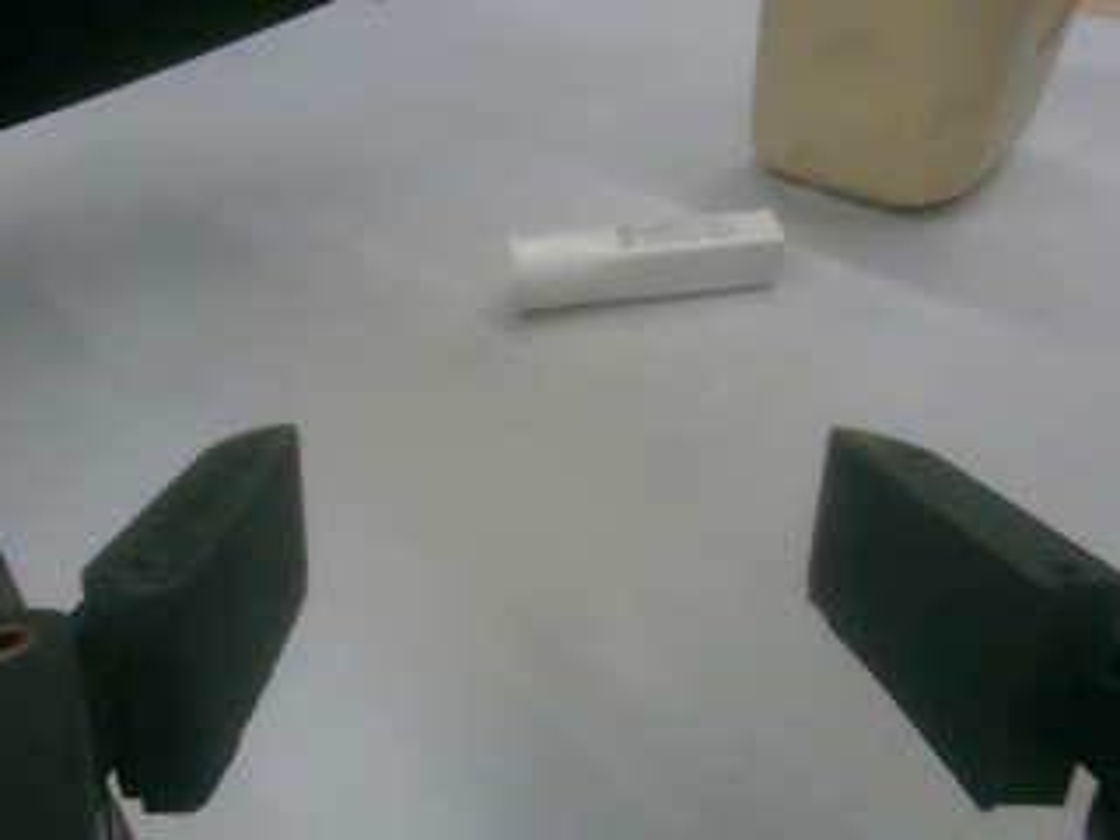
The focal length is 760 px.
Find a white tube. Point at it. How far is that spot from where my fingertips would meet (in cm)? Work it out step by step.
Where the fingertips would meet: at (549, 464), depth ≈ 11.2 cm
White tube: at (649, 257), depth ≈ 24.5 cm
Forward = object depth - fingertip depth = 24.5 - 11.2 = 13.3 cm
Right of the fingertips ≈ 4.3 cm
Down from the fingertips ≈ -5.9 cm
Distance = √(forward² + right² + down²) = √(13.3² + 4.3² + (-5.9)²) = 15.2 cm
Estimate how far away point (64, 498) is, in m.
0.231
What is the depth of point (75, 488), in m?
0.234
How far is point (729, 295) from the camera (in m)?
0.256
